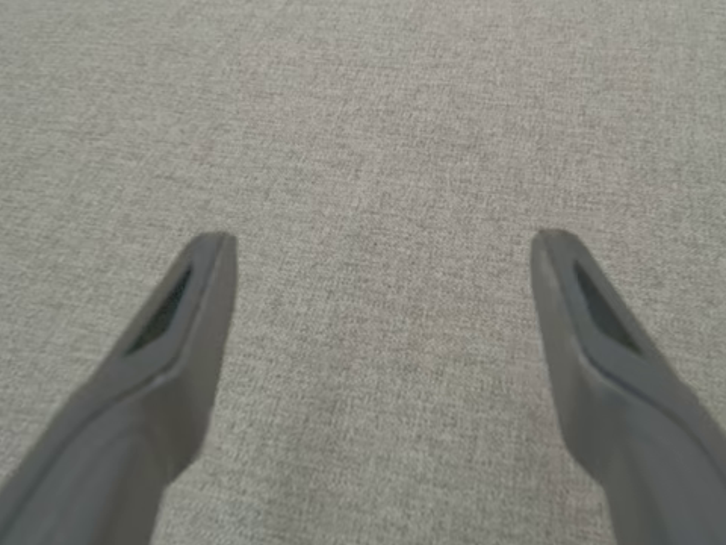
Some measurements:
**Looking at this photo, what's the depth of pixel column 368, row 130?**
21.1 centimetres

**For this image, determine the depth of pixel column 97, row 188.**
20.9 centimetres

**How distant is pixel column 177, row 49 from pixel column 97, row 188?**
6.5 centimetres

